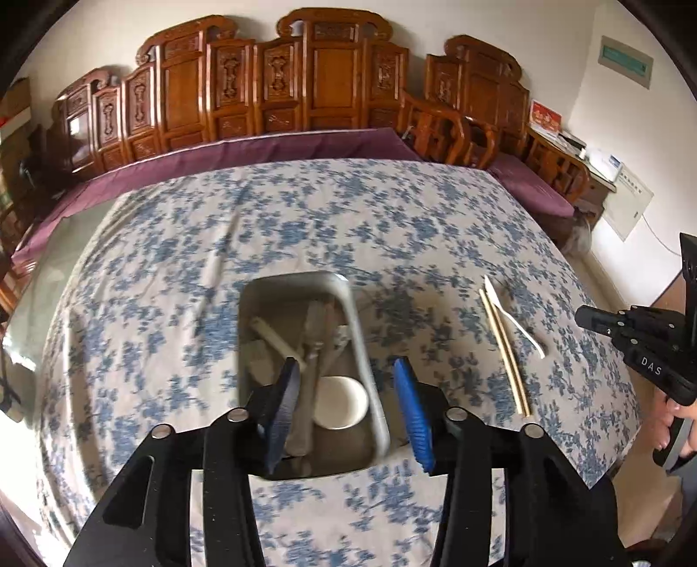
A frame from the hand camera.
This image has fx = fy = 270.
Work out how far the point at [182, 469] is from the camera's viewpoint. approximately 5.9 centimetres
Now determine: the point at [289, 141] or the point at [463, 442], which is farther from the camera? the point at [289, 141]
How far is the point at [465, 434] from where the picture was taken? approximately 6.9 centimetres
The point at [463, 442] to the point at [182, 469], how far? approximately 8.7 centimetres
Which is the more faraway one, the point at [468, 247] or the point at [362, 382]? the point at [468, 247]
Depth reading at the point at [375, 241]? approximately 42.2 centimetres
